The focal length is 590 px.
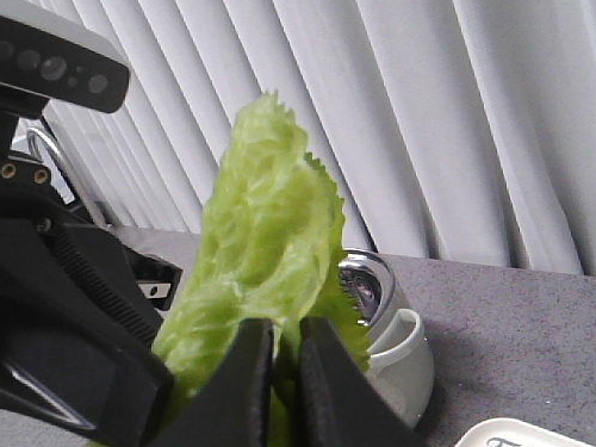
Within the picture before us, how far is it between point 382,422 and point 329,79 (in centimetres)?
78.5

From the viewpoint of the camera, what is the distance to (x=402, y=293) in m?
0.57

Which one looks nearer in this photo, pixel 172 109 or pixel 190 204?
pixel 172 109

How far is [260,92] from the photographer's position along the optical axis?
960 mm

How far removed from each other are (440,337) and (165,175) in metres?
0.73

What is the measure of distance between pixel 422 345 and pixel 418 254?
13.33 inches

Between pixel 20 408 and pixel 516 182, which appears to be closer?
pixel 20 408

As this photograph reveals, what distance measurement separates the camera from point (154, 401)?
5.67 inches

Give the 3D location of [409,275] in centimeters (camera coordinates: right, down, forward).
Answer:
(16.2, 7.7, 86.2)

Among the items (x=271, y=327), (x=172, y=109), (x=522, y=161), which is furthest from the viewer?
(x=172, y=109)

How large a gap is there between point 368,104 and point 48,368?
715 mm

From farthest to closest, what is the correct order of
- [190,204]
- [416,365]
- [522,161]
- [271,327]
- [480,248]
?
[190,204]
[480,248]
[522,161]
[416,365]
[271,327]

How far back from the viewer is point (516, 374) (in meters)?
0.60

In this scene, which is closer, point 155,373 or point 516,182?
point 155,373

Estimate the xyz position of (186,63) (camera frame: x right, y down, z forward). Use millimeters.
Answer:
(-188, -270, 989)

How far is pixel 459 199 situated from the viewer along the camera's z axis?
30.62 inches

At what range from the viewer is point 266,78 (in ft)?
3.02

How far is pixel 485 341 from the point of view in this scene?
665mm

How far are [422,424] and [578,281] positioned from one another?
268 mm

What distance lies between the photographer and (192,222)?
1.26 metres

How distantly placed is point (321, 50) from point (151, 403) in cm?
72.8

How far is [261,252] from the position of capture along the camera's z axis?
14.2 centimetres

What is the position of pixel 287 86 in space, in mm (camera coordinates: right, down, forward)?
(-15, -211, 904)
